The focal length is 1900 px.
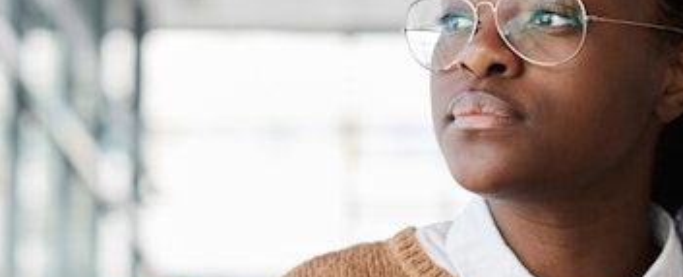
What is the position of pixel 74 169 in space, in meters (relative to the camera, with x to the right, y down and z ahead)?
(-1.40, 0.16, 10.11)

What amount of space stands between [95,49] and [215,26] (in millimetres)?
3021

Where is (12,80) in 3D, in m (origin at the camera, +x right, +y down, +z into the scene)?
(-1.26, -0.22, 7.37)

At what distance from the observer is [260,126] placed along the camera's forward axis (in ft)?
44.7

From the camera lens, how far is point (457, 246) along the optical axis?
1349mm

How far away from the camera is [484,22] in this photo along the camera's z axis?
1.27m

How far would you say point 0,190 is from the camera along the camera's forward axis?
7246 millimetres

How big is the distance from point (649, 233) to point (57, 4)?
767cm

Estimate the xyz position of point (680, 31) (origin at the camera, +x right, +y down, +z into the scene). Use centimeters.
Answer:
(24, -8, 136)

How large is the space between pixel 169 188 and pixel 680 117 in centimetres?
1243

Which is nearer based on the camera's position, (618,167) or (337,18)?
(618,167)

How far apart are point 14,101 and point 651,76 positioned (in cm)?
634

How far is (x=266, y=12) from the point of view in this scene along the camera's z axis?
13.0 m

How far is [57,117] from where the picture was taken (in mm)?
9108

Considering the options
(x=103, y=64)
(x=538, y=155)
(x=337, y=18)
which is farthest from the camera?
(x=337, y=18)

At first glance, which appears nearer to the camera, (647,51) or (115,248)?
(647,51)

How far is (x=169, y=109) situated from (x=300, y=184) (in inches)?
43.0

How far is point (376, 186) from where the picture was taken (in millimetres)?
13673

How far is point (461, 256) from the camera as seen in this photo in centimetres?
134

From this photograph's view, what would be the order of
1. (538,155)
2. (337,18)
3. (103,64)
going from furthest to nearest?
(337,18), (103,64), (538,155)

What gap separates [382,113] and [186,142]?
1.41m

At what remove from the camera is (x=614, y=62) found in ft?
4.24

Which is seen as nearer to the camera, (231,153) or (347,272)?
(347,272)
